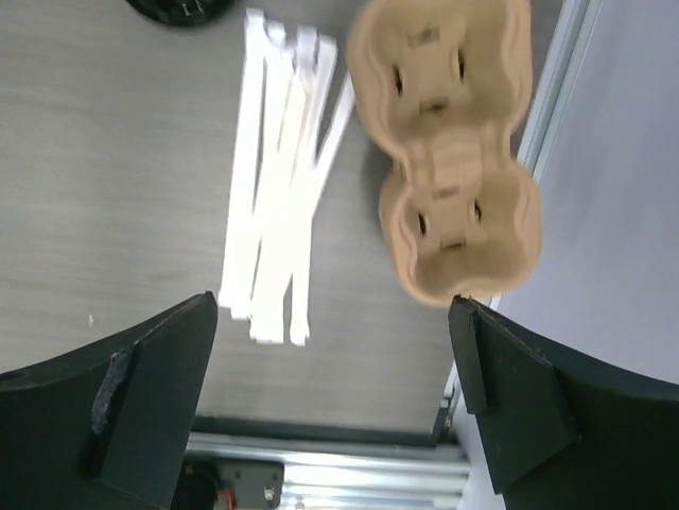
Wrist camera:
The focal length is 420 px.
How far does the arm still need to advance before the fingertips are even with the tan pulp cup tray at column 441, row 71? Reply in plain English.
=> The remaining forward travel before the fingers are even with the tan pulp cup tray at column 441, row 71 is 20.0 cm.
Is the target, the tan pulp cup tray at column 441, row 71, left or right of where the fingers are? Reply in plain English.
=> To grasp the tan pulp cup tray at column 441, row 71, the jaws have to slide right.
